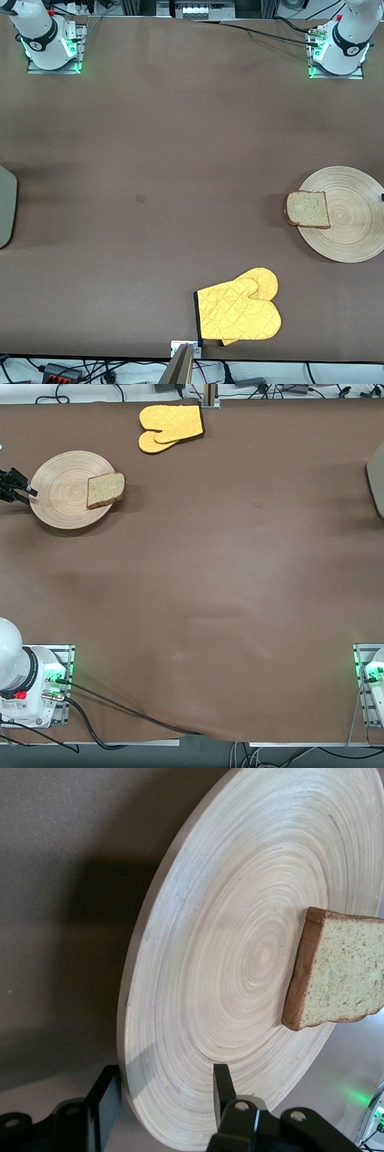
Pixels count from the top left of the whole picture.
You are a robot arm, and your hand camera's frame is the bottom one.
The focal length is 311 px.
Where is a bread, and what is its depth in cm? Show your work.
Position in the image: (346, 978)
Edge pixels: (334, 1021), (360, 916)
Size in the image = √((360 - 334)² + (1021 - 916)²) = 108 px
Physical size ≈ 10.7 cm
Depth = focal length × physical size / size in the image = 311 × 10.7 / 108 = 30.8 cm
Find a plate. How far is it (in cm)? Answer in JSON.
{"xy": [232, 969], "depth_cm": 22.3}
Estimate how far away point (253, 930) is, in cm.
22.5
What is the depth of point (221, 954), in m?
0.21
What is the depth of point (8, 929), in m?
0.13
